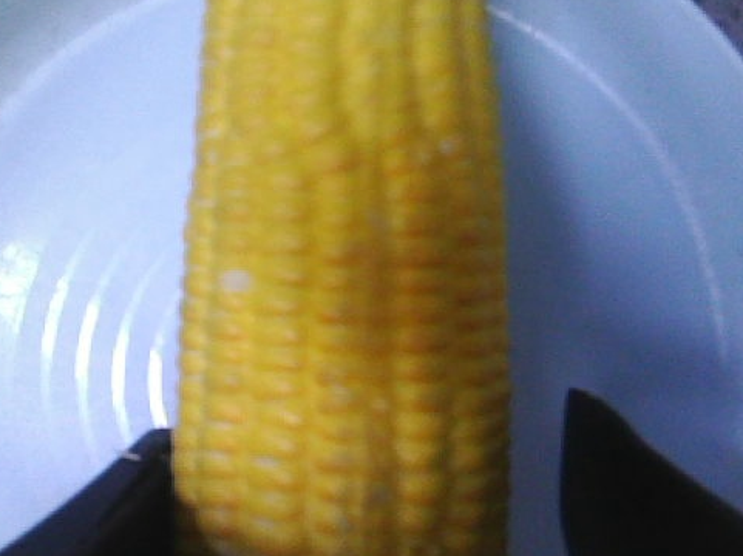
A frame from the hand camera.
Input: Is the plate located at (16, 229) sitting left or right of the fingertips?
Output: Left
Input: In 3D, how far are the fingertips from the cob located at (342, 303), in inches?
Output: Approximately 1.5 in
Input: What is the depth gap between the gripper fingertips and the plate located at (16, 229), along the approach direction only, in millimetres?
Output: Approximately 37 mm
